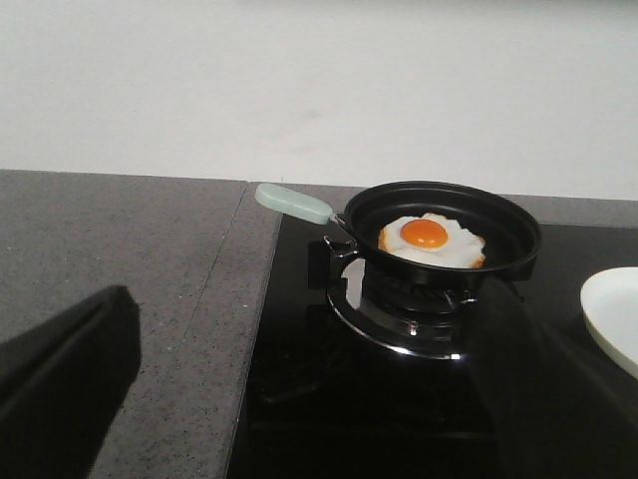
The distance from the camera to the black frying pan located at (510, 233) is 0.439 m.
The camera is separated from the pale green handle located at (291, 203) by 0.386 m.
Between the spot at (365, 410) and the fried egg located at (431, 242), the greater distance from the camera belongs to the fried egg located at (431, 242).
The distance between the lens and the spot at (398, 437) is 0.327 m.
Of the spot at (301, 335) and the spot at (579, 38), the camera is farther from the spot at (579, 38).
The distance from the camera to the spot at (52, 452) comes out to 0.071 m.
